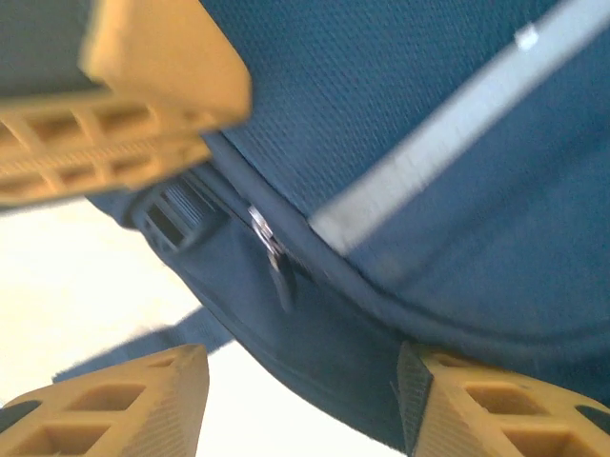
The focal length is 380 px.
Operator: Would someone who claims the buckle located at (176, 216) lies left of the image centre be mistaken?
Robot: no
Operator: Does dragging the bag located at (410, 189) rightward take it away from the middle of the image?
Robot: yes
Operator: To get the bag located at (410, 189) out of the picture by the shortest sideways route, do I slide it right or left?
Robot: right
